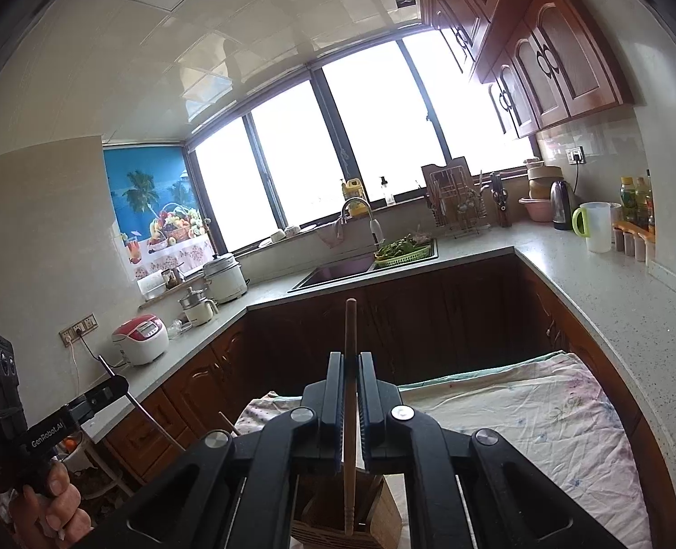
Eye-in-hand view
depth from camera for the spot at pixel column 505, row 264
Roughly is fine. Use a full sentence. The distance between the lens and the spot at pixel column 505, row 264 is 3 feet.
Is the spot at pixel column 184, row 142 or the spot at pixel column 507, row 311 the nearer one? Use a full sentence. Between the spot at pixel column 184, row 142 and the spot at pixel column 507, row 311, the one closer to the camera is the spot at pixel column 507, row 311.
Let me know the depth of the spot at pixel column 364, row 83. Roughly is fine. Use a full sentence. Measured from the camera, the spot at pixel column 364, row 83 is 5 feet away.
Is the spot at pixel column 139, row 171 nearer to the point the photo was taken from than the spot at pixel column 478, row 215? no
camera to the spot at pixel column 453, row 283 distance pls
Roughly is fine. Use a full sentence. The camera is separated from the spot at pixel column 453, row 283 by 4 feet.
The spot at pixel column 478, row 215 to the spot at pixel column 139, row 171, how far? Roughly is fine. Use a full sentence. A straight line from the spot at pixel column 478, row 215 to the spot at pixel column 139, row 171 would be 8 feet long.
